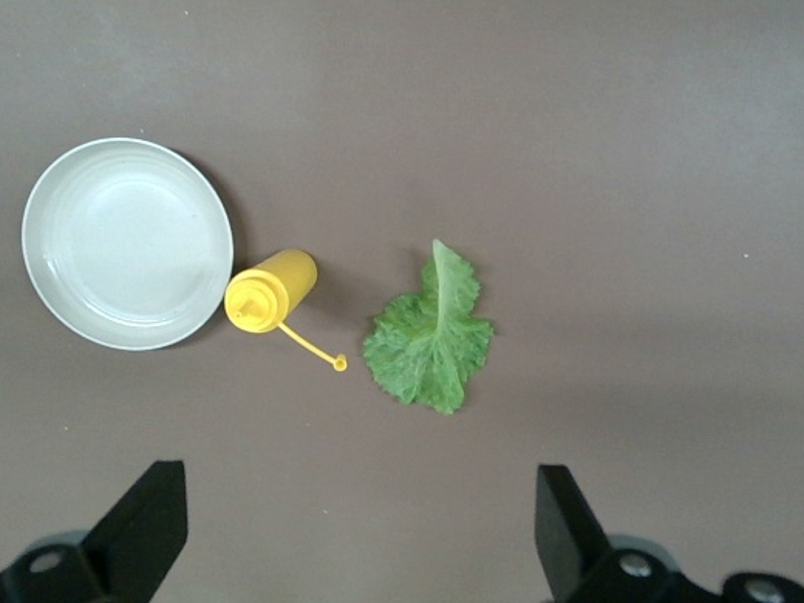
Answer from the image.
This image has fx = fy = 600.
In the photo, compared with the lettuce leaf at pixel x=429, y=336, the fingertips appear lower.
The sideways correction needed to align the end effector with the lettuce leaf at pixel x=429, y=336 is 3.6 centimeters right.
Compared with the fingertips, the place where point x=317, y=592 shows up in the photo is lower.
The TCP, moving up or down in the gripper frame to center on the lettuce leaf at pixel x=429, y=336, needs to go 5.7 centimeters down.
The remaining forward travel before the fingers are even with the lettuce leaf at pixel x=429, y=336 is 39.2 centimeters.
